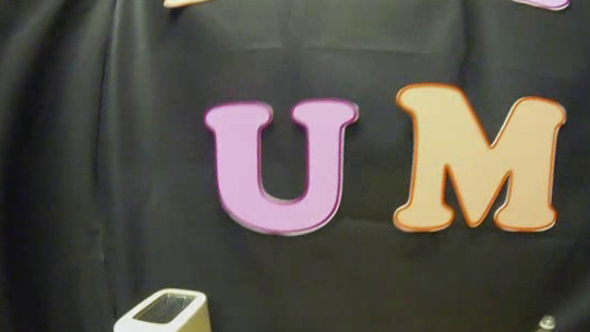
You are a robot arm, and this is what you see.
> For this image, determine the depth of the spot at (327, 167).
approx. 65 cm
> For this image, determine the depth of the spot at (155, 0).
approx. 75 cm
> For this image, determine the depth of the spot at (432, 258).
approx. 61 cm
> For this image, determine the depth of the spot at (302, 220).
approx. 66 cm
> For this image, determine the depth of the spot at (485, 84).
approx. 58 cm
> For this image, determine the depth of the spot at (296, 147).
approx. 67 cm
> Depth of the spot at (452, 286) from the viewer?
approx. 60 cm
